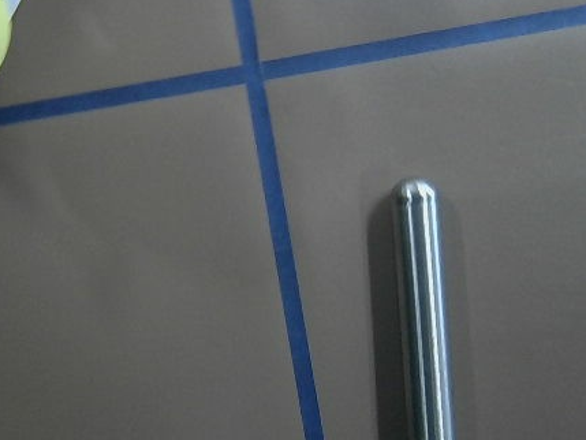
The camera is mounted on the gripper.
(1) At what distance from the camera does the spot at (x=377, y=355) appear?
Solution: approximately 13.3 inches
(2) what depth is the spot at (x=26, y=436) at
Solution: approximately 13.4 inches
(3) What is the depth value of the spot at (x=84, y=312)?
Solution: approximately 13.1 inches
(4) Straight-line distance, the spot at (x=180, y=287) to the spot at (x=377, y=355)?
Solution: approximately 4.3 inches
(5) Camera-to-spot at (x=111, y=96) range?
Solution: approximately 12.6 inches
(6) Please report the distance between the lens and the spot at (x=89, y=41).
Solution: approximately 12.5 inches
